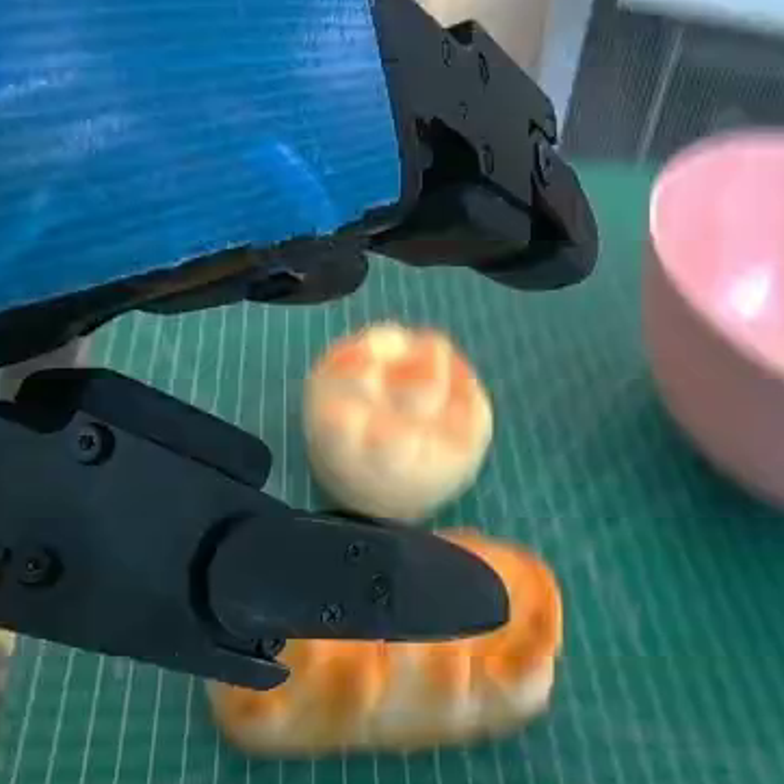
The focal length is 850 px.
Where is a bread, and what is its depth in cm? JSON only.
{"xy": [397, 410], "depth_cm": 31.1}
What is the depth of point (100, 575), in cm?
8.5
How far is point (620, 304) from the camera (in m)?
0.450
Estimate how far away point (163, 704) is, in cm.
26.8
